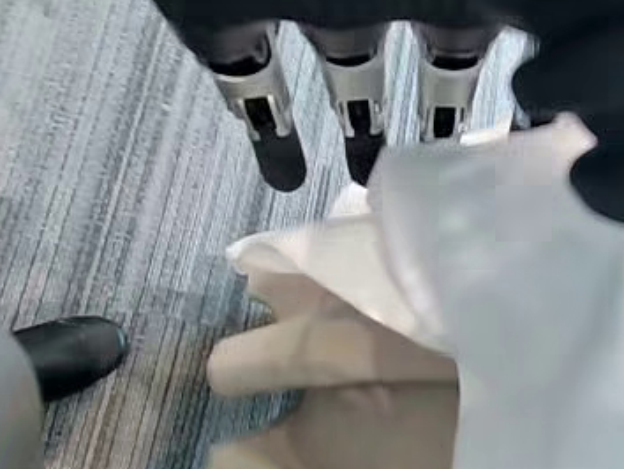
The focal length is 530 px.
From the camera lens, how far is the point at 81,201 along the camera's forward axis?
1.795ft

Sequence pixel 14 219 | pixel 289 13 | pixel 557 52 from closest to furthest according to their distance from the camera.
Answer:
pixel 557 52
pixel 289 13
pixel 14 219

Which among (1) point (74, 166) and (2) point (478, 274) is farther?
(1) point (74, 166)

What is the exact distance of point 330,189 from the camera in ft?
2.006

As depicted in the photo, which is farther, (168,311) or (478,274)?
(168,311)

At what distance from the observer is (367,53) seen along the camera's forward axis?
0.129m

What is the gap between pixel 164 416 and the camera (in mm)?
535

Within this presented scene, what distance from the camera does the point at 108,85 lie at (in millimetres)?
571

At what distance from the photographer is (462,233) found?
172mm

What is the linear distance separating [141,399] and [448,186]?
0.448m

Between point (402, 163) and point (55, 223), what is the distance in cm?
45.1

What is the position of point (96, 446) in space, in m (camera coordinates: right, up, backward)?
(-0.189, -0.190, -0.518)

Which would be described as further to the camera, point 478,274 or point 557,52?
point 478,274

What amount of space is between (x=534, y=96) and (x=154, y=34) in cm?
59.2

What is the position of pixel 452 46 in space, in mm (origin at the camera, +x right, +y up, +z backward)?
(31, 42, -116)

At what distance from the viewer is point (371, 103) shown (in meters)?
0.151

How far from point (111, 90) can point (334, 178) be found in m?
0.239

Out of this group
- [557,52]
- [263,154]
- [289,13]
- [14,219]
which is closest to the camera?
[557,52]

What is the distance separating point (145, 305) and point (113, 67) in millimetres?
241

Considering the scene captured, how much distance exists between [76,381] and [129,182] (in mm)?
191

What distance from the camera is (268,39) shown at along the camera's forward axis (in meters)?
0.119

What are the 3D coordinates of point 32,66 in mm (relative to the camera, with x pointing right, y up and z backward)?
(-261, 161, -558)

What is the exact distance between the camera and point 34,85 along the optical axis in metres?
0.555
